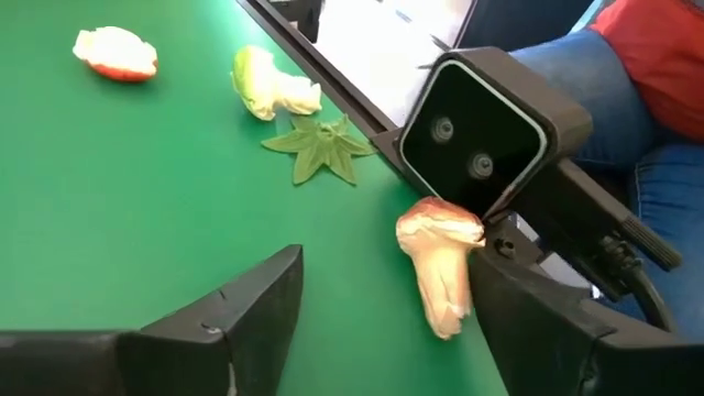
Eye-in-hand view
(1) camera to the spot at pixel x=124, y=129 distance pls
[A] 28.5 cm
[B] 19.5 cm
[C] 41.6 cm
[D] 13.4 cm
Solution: D
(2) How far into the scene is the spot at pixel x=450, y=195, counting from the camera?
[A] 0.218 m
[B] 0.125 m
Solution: B
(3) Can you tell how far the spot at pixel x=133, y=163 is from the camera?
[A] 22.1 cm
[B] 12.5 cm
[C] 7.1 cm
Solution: B
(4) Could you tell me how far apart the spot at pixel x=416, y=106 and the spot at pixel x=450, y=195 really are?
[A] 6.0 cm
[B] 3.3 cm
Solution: B
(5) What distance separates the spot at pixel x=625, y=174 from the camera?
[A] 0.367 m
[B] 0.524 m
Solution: B
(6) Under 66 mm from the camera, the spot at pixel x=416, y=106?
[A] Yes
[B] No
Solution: B
